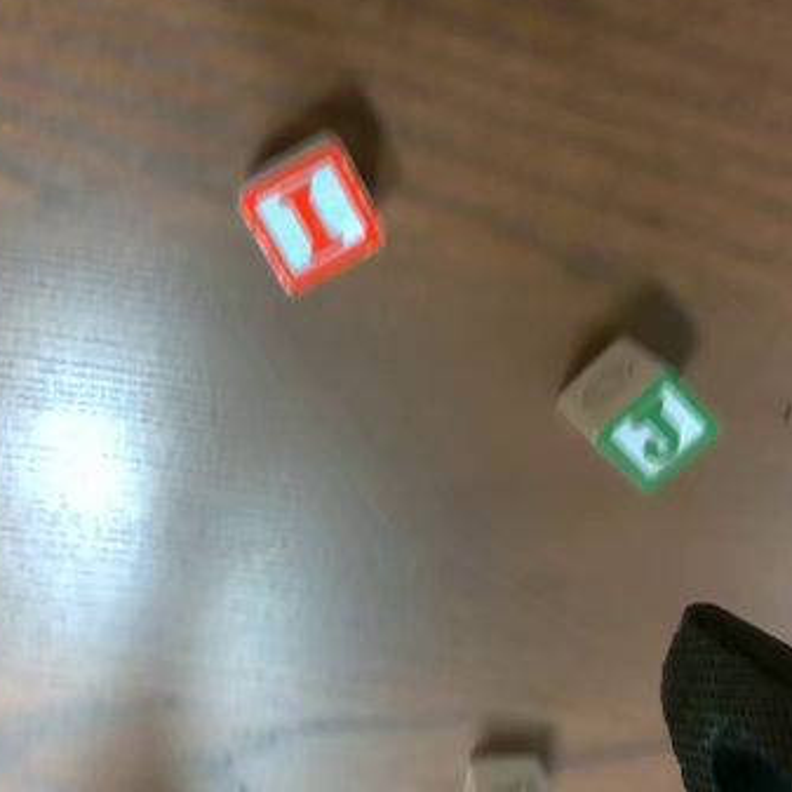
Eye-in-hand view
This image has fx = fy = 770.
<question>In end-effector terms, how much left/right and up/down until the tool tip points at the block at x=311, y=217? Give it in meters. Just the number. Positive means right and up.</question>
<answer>[0.001, 0.020]</answer>
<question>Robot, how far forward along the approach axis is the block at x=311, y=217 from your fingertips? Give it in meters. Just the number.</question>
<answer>0.125</answer>
